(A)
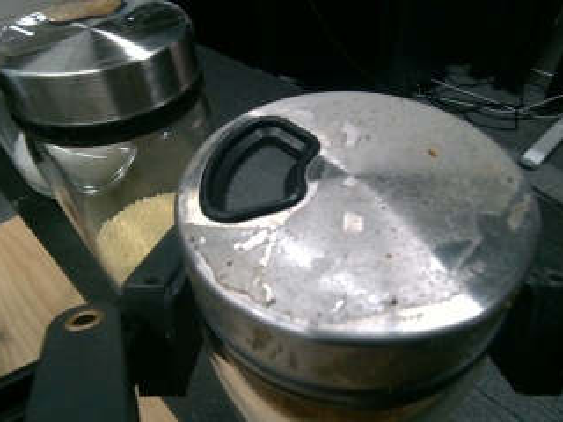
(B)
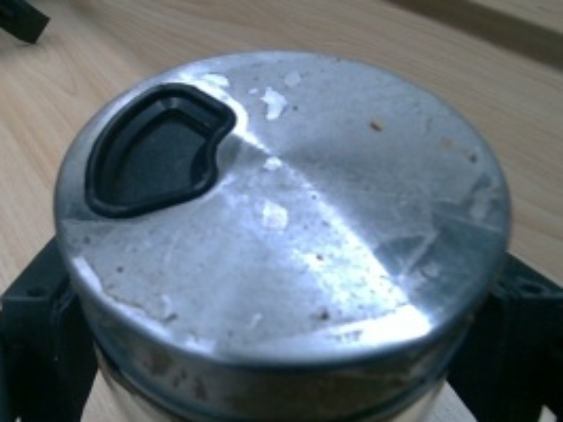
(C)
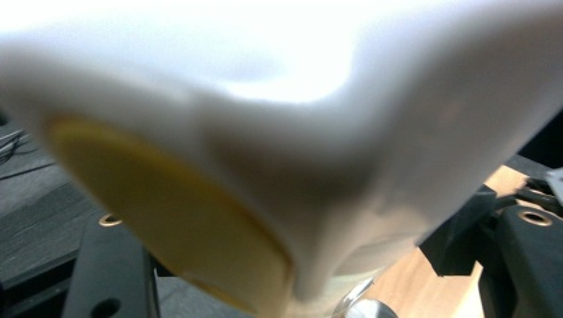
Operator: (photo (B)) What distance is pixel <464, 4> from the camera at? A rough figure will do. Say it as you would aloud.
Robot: thirty-five centimetres
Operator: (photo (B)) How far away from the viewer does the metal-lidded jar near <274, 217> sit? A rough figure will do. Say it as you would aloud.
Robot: six centimetres
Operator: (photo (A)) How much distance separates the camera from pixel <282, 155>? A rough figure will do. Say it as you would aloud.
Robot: seven centimetres
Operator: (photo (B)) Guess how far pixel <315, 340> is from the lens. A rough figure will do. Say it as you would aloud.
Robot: five centimetres
